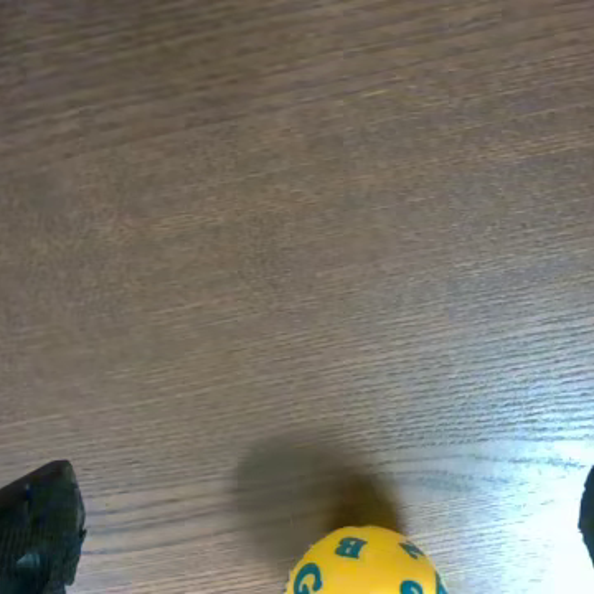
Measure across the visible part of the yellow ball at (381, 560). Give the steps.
Actual size: about 4.9 cm
Endpoints: (301, 560), (429, 560)
Apparent size = 429 - 301 = 128 px
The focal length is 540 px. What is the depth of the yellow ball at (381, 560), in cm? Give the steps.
Depth = focal length * actual size / apparent size = 540 * 4.9 / 128 = 20.7 cm
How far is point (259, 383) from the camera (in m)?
0.224
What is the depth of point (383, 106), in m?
0.204
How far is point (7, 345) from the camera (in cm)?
22.0
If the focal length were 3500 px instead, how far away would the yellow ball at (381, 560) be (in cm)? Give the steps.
Depth = focal length * actual size / apparent size = 3500 * 4.9 / 128 = 134.0 cm
